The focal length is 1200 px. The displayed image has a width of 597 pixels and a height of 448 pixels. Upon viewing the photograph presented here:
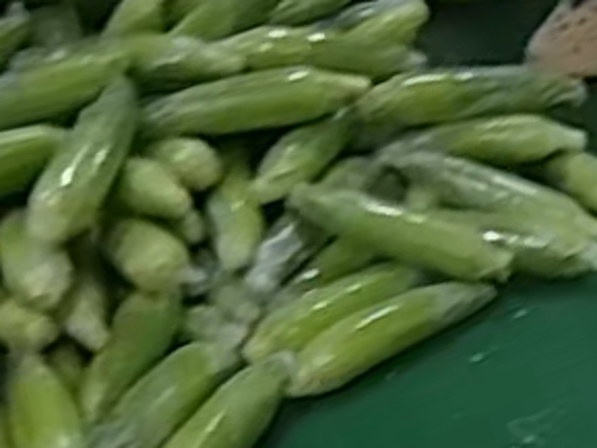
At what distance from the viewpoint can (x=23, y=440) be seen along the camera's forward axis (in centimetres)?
104.1

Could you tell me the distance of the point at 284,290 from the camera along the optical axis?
3.911 feet

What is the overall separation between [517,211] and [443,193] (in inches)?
3.77

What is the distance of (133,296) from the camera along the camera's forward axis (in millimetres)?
1166

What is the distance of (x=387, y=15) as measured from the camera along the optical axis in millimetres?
1376

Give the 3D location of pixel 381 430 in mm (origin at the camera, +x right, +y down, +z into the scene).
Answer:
(73, 183, 1053)

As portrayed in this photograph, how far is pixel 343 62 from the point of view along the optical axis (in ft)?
4.331

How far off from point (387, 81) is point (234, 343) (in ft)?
1.089

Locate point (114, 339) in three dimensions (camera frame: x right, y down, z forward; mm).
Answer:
(-167, 107, 1133)

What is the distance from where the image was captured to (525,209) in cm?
122.9

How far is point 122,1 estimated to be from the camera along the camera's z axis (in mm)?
1369

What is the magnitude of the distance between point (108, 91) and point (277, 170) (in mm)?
181

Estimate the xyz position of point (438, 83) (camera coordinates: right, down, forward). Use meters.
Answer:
(0.151, -0.150, 1.290)

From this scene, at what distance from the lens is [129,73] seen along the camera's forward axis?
1253 millimetres

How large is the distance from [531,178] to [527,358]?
0.270 metres

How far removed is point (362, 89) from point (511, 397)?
0.390 m

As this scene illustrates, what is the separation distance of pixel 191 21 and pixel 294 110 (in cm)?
14.3

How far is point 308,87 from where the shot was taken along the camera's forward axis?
1285 mm
